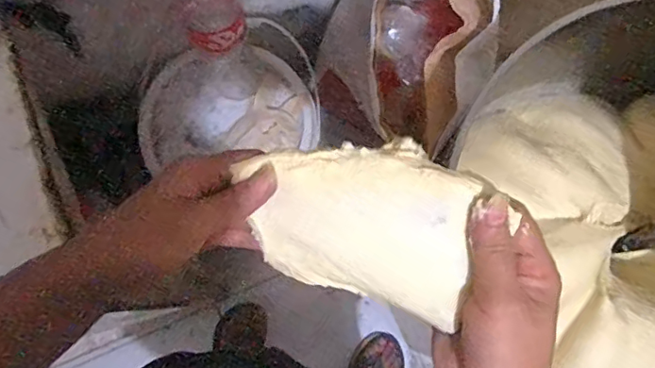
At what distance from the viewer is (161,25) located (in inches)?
34.84

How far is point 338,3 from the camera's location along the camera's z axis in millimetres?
1016

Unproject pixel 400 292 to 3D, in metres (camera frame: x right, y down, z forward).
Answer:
(0.043, 0.064, 0.315)

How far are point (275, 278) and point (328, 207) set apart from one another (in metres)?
1.01

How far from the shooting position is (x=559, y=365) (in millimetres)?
607

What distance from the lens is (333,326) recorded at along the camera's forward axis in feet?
4.19

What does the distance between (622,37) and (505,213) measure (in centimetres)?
56.4

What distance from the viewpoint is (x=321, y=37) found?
1081 mm

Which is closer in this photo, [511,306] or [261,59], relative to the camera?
[511,306]

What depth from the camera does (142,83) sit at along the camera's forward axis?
0.94 m

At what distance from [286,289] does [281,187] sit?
101.9 cm

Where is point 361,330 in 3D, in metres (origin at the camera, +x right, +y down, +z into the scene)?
(0.079, 0.346, 1.261)

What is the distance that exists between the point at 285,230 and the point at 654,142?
55.7cm

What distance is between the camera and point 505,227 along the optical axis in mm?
287

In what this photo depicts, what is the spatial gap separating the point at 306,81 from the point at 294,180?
67.1 cm

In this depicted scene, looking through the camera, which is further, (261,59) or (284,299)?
(284,299)

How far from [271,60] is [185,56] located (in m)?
0.15

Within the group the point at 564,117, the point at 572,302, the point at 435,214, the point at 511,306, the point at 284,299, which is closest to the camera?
the point at 511,306

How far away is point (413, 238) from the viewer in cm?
30.8

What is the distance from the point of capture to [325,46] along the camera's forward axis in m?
1.08

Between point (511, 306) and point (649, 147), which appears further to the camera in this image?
point (649, 147)

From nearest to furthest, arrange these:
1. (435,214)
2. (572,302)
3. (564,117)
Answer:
(435,214) → (572,302) → (564,117)

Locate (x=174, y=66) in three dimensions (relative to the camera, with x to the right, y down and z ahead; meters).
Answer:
(-0.273, -0.210, 0.953)
